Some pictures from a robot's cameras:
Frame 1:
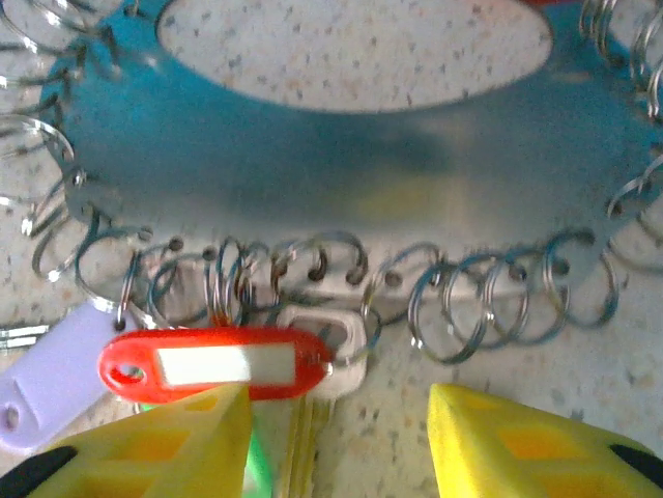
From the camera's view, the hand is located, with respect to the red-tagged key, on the right.
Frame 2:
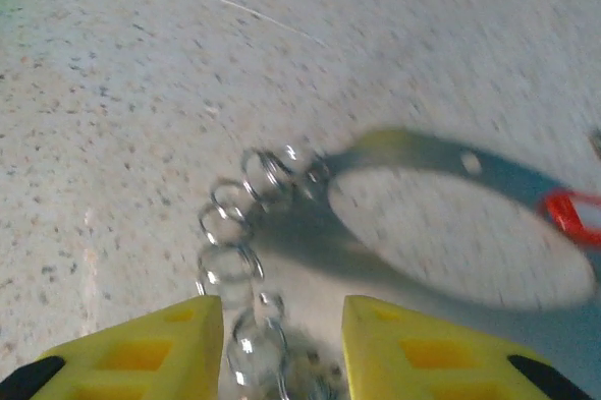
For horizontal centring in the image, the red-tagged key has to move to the left.
